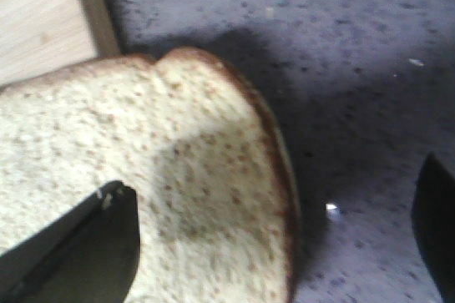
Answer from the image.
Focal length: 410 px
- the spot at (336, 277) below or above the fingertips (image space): below
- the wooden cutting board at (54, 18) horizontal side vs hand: left
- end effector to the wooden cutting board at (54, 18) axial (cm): 7.5
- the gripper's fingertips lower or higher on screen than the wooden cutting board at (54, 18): lower
